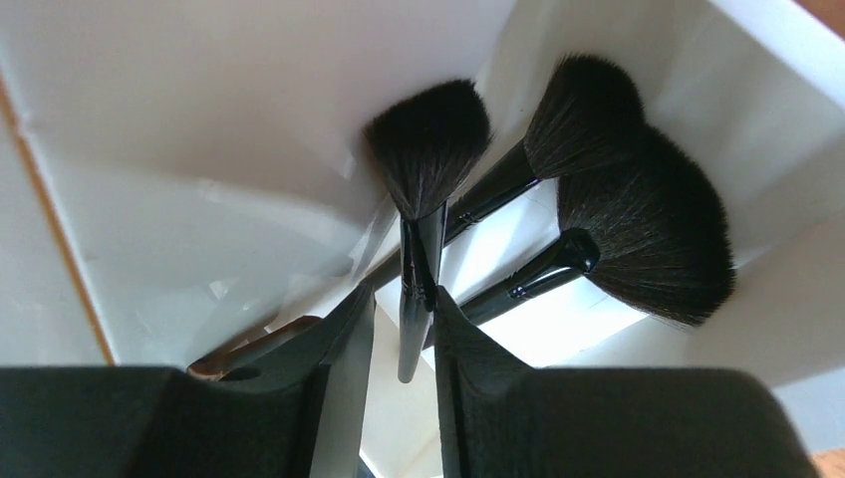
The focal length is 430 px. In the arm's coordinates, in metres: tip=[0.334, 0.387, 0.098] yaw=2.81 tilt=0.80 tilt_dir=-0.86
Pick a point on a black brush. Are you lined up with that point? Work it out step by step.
Black brush: pixel (588, 123)
Spot straight below the gripper: (500, 229)
Error right in the picture ≈ 0.032 m
Error up in the picture ≈ 0.053 m
Picture right, in the arm's axes = (cos(yaw), sin(yaw)) = (cos(2.81), sin(2.81)) = (-0.946, 0.326)
Picture up, in the arm's axes = (-sin(yaw), cos(yaw)) = (-0.326, -0.946)
Move = error right · picture right + error up · picture up = 0.032 · (-0.946, 0.326) + 0.053 · (-0.326, -0.946) = (-0.048, -0.040) m
Goal = tip + move = (0.334, 0.387) + (-0.048, -0.040) = (0.286, 0.347) m
Length of the move = √((-0.048)² + (-0.040)²) = 0.062 m
Lined up (within 0.02 m)? 0.062 ≥ 0.02, so no
